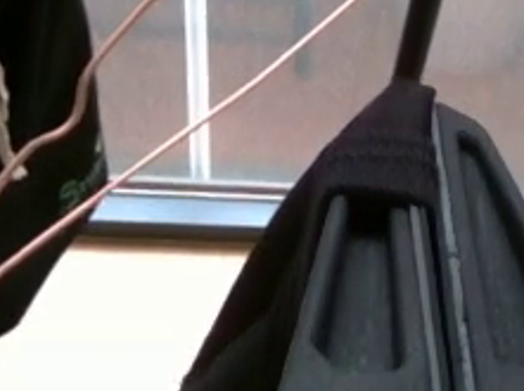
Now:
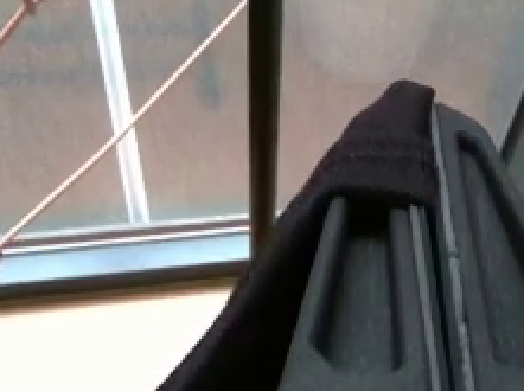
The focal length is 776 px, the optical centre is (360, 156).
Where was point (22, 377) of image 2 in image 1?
[94, 311]
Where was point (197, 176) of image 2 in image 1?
[283, 140]
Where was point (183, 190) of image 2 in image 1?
[267, 152]
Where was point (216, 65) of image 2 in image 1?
[320, 34]
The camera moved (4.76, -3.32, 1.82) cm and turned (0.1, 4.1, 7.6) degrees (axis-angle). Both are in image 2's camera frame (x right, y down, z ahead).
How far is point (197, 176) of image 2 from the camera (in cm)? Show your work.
Match in image 1: (283, 140)
Lens distortion: small
Corrected for the turn = (283, 140) rotated by (-0.1, -4.1, -7.6) degrees = (225, 155)
Parallax in x = 225 - 197 = 28 px
Pixels from centre = 225 - 360 = -135 px
Depth = (focal length * move right - pixels from centre * move ahead) / parallax = (776 * 4.76 - (-135) * 1.82) / 28 = (3693.76 - (-245.7)) / 28 = 3939.46 / 28 = 140.7 cm
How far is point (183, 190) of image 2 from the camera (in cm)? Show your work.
Match in image 1: (267, 152)
Lens distortion: small
Corrected for the turn = (267, 152) rotated by (-0.1, -4.1, -7.6) degrees = (211, 169)
Parallax in x = 211 - 183 = 28 px
Pixels from centre = 211 - 360 = -149 px
Depth = (focal length * move right - pixels from centre * move ahead) / parallax = (776 * 4.76 - (-149) * 1.82) / 28 = (3693.76 - (-271.18)) / 28 = 3964.94 / 28 = 141.6 cm
